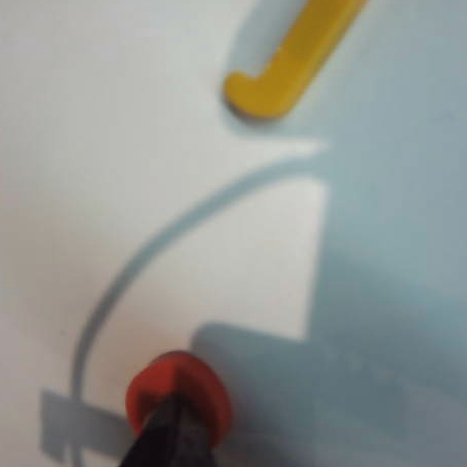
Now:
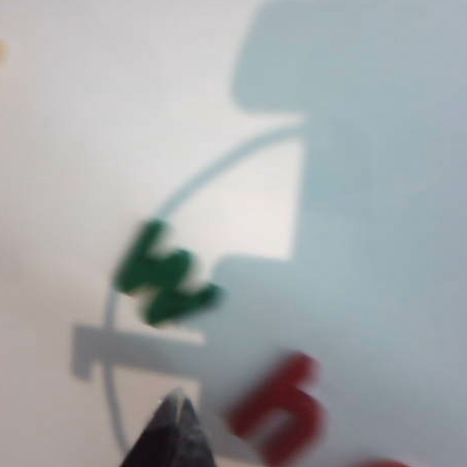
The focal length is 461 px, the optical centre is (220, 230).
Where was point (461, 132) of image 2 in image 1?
out of view
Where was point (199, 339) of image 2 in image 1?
out of view
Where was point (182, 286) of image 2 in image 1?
out of view
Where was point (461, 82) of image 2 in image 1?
out of view
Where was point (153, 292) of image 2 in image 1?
out of view
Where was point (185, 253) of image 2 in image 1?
out of view
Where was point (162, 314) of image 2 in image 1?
out of view
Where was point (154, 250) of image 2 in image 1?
out of view
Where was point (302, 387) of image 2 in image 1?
out of view
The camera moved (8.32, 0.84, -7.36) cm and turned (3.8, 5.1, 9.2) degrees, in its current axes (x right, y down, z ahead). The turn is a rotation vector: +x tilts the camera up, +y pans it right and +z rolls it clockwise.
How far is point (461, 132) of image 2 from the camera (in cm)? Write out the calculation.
In image 1: out of view, so can't triangulate
Depth by eye ≈ 11.3 cm
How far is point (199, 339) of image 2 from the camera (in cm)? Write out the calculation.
In image 1: out of view, so can't triangulate
Depth by eye ≈ 14.0 cm
